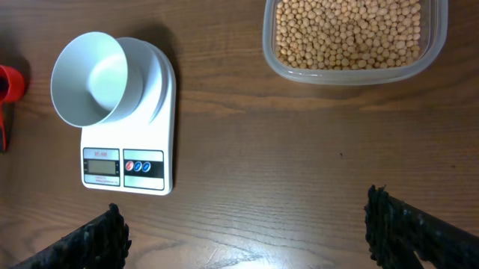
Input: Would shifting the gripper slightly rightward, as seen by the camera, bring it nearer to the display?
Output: no
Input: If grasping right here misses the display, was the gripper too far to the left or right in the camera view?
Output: right
